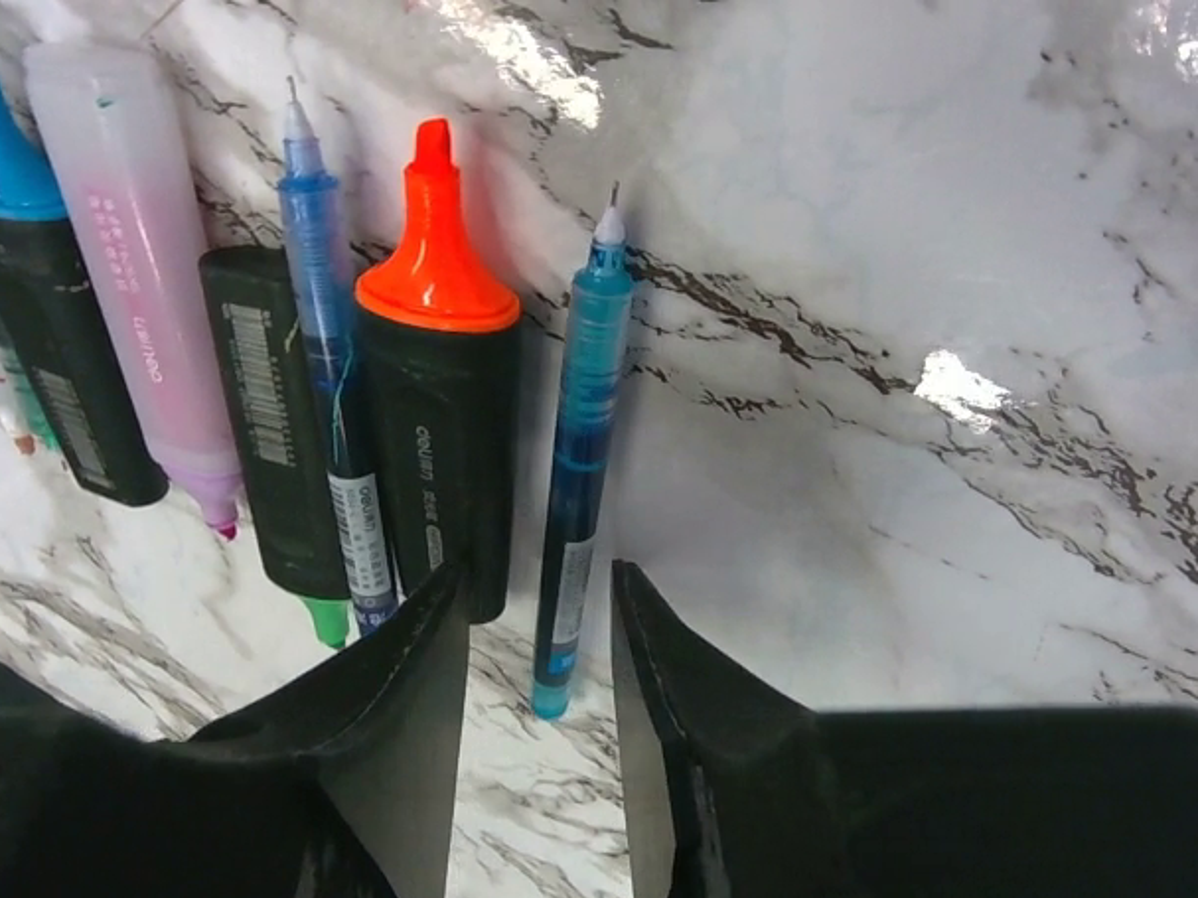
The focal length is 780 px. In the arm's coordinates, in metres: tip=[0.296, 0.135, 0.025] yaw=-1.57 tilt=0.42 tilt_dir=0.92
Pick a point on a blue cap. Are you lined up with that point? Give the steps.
Blue cap: at (2, 176)
Going straight down, the gripper lands at: (543, 575)
Error right in the image ≈ -0.096 m
Error up in the image ≈ 0.068 m
Image right, in the arm's axes = (cos(yaw), sin(yaw)) = (cos(-1.57), sin(-1.57)) = (0.001, -1.000)
Image up, in the arm's axes = (-sin(yaw), cos(yaw)) = (1.000, 0.001)
Move = error right × image right + error up × image up = -0.096 × (0.001, -1.000) + 0.068 × (1.000, 0.001) = (0.068, 0.096) m
Target = tip + move = (0.296, 0.135) + (0.068, 0.096) = (0.364, 0.231) m
Length of the move = √(0.068² + 0.096²) = 0.118 m
Lined up (within 0.02 m)? 0.118 ≥ 0.02, so no
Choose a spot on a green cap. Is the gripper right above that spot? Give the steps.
Green cap: at (326, 610)
Going straight down, the gripper lands at: (543, 575)
Error right in the image ≈ -0.054 m
Error up in the image ≈ -0.026 m
Image right, in the arm's axes = (cos(yaw), sin(yaw)) = (cos(-1.57), sin(-1.57)) = (0.001, -1.000)
Image up, in the arm's axes = (-sin(yaw), cos(yaw)) = (1.000, 0.001)
Move = error right × image right + error up × image up = -0.054 × (0.001, -1.000) + (-0.026) × (1.000, 0.001) = (-0.026, 0.054) m
Target = tip + move = (0.296, 0.135) + (-0.026, 0.054) = (0.270, 0.189) m
Length of the move = √((-0.026)² + 0.054²) = 0.060 m
Lined up (within 0.02 m)? 0.060 ≥ 0.02, so no
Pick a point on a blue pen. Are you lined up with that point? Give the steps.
Blue pen: at (602, 285)
Going straight down, the gripper lands at: (543, 575)
Error right in the image ≈ 0.011 m
Error up in the image ≈ 0.060 m
Image right, in the arm's axes = (cos(yaw), sin(yaw)) = (cos(-1.57), sin(-1.57)) = (0.001, -1.000)
Image up, in the arm's axes = (-sin(yaw), cos(yaw)) = (1.000, 0.001)
Move = error right × image right + error up × image up = 0.011 × (0.001, -1.000) + 0.060 × (1.000, 0.001) = (0.060, -0.011) m
Target = tip + move = (0.296, 0.135) + (0.060, -0.011) = (0.356, 0.124) m
Length of the move = √(0.060² + (-0.011)²) = 0.061 m
Lined up (within 0.02 m)? 0.061 ≥ 0.02, so no
